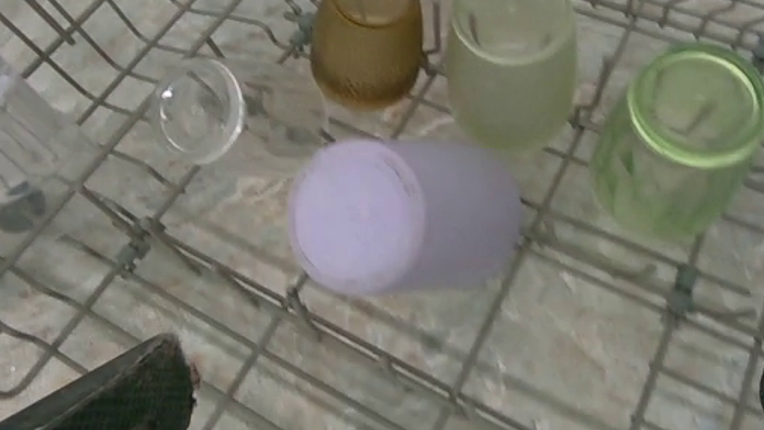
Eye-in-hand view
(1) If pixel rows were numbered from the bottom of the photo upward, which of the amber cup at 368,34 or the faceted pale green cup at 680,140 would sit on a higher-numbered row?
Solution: the amber cup
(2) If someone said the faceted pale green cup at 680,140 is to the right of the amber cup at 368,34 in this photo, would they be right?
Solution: yes
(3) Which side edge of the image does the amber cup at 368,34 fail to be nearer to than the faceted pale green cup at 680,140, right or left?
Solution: right
